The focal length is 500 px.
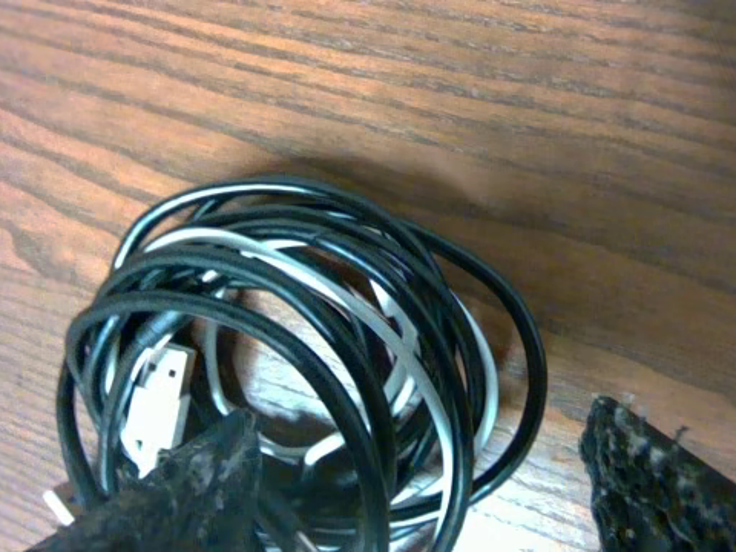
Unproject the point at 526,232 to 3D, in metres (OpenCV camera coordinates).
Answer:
(0.044, -0.012, 0.134)

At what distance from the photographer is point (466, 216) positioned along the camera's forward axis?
13.9 cm

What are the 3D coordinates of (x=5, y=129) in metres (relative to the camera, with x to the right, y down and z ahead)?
(-0.128, -0.052, 0.186)

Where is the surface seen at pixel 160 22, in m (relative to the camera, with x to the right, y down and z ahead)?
(-0.068, -0.084, 0.169)

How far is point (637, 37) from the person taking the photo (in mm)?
127

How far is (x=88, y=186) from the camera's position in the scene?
0.175 m

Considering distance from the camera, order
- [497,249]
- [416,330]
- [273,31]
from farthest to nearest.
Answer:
1. [273,31]
2. [497,249]
3. [416,330]

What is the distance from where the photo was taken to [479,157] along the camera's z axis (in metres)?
0.139

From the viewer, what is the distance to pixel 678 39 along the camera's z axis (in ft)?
0.408

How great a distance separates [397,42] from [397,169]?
0.125 feet

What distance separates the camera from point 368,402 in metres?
0.109

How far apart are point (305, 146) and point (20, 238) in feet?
0.358

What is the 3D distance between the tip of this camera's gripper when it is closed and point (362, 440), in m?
0.014

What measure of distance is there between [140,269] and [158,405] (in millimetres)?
39

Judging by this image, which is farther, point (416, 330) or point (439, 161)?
point (439, 161)

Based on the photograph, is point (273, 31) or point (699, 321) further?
point (273, 31)

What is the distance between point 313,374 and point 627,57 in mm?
116

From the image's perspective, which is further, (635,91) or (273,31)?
(273,31)

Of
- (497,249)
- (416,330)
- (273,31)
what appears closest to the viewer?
(416,330)

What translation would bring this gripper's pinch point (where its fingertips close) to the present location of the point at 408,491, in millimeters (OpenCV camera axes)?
(3, 24, 39)

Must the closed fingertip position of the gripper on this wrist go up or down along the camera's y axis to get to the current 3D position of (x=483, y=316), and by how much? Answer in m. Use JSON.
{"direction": "up", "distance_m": 0.023}

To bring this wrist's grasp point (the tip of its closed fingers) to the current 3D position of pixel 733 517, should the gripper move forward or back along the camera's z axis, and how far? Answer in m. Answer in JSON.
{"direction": "back", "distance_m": 0.040}

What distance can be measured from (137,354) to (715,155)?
0.156 meters

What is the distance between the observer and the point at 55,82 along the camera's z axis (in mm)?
180

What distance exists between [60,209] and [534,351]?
0.162 metres

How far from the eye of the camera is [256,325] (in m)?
0.108

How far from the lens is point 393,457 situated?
0.367ft
